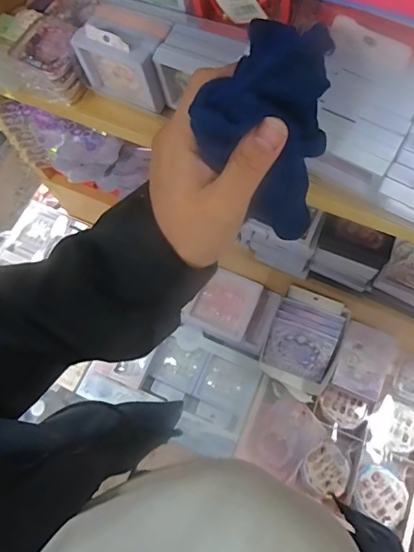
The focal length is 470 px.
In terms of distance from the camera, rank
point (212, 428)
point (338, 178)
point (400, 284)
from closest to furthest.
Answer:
point (338, 178) < point (400, 284) < point (212, 428)

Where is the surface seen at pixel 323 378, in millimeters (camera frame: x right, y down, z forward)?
(201, 169, 841)

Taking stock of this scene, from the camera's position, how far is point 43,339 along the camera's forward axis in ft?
1.079

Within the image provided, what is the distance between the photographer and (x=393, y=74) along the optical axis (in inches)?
11.45

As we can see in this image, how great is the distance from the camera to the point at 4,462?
32.7 cm

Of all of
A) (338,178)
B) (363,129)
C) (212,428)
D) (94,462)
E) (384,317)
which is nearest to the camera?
(363,129)

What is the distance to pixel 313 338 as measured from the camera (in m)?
0.807

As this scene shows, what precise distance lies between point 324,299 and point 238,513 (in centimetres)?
46.8

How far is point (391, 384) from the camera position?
0.841 meters

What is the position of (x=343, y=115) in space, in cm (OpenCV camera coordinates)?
(9.0, -10.6, 29.4)

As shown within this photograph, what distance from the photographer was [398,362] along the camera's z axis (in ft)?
2.751

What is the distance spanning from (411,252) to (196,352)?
432 millimetres

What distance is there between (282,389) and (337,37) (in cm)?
64.5

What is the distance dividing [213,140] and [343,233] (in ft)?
1.416

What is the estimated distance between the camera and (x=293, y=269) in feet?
2.454

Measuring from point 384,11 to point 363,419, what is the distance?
72.9cm

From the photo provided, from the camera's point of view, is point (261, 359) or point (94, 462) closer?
point (94, 462)

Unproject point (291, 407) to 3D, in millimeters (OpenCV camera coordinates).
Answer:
(144, 211, 828)

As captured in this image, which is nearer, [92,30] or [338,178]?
[338,178]

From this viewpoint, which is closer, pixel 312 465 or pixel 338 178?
pixel 338 178

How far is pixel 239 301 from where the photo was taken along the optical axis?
0.869 m

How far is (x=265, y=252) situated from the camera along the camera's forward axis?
0.733 metres

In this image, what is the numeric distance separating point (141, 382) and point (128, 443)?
370 mm
